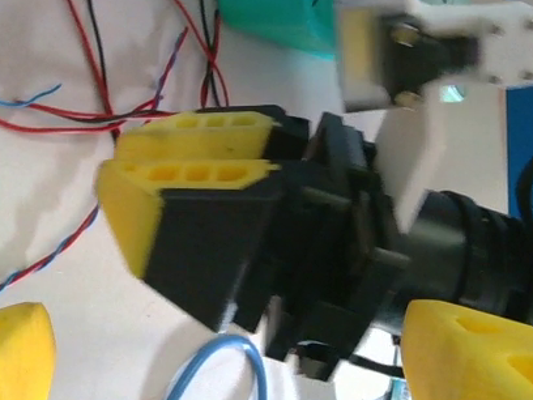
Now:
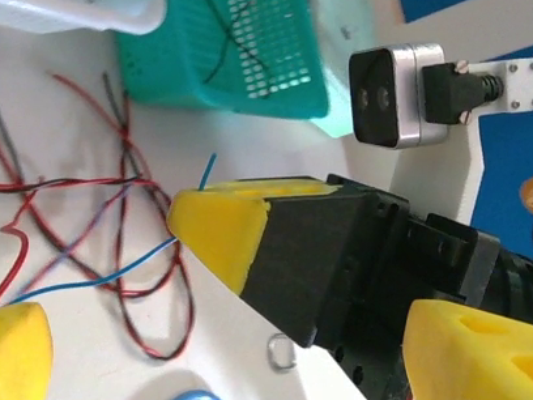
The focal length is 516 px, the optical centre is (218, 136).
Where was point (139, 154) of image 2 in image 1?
[221, 82]
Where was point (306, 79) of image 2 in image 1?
hidden
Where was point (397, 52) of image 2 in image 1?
moved
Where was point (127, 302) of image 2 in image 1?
hidden
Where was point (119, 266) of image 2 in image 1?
hidden
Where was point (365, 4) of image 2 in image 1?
out of view
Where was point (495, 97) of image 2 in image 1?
moved
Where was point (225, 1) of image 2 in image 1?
out of view
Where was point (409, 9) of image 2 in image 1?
out of view
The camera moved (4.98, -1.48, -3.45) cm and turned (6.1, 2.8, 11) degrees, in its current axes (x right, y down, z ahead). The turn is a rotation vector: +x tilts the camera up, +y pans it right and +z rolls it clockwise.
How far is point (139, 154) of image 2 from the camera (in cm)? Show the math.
Match in image 1: (221, 82)
Lens distortion: small
Corrected for the turn = (221, 82) rotated by (-6.1, -2.8, -11) degrees = (191, 140)
Disparity in x = 191 - 139 = 52 px
Pixels from centre = 191 - 218 = -27 px
Depth = (focal length · move right - pixels from centre · move ahead) / disparity = (516 · 4.98 - (-27) · (-3.45)) / 52 = (2569.68 - 93.15) / 52 = 2476.53 / 52 = 47.6 cm
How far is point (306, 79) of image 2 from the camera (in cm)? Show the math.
Match in image 1: hidden, so can't triangulate
Depth by eye ≈ 60.9 cm
